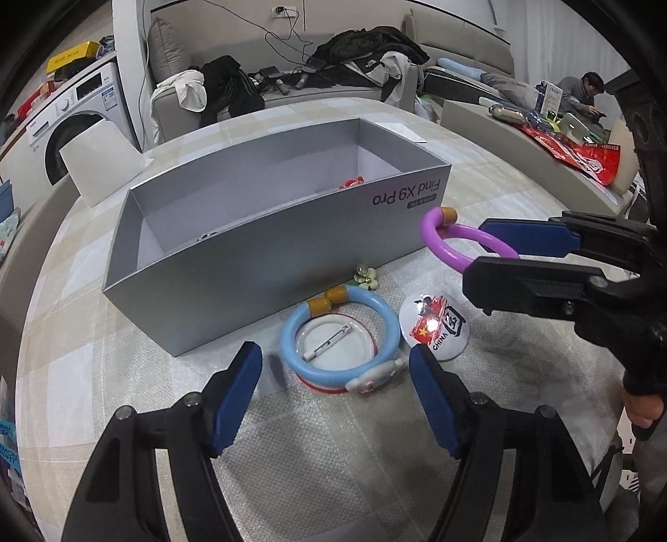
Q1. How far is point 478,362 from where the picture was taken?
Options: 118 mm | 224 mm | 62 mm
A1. 118 mm

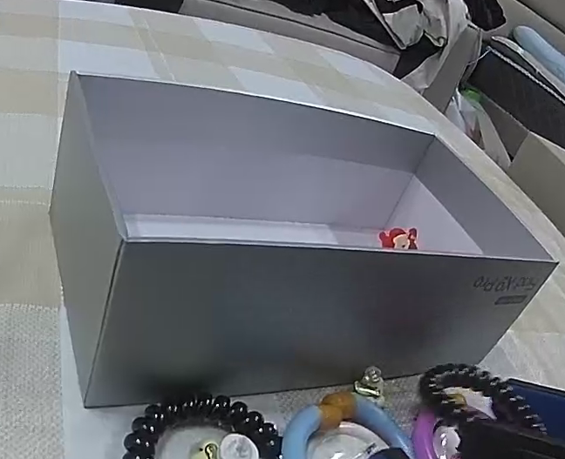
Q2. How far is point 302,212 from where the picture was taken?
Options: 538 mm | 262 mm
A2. 262 mm

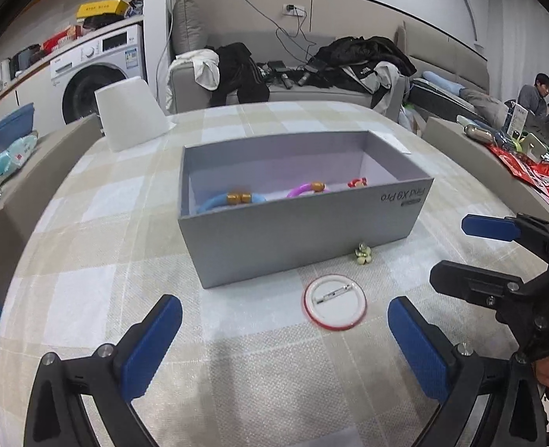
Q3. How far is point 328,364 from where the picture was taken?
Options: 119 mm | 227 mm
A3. 119 mm

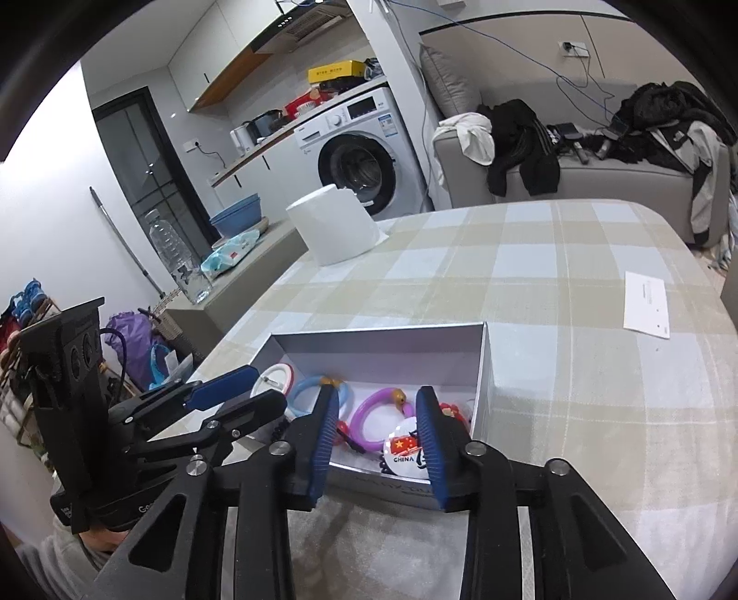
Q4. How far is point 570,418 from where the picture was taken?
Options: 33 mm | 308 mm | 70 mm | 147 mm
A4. 147 mm

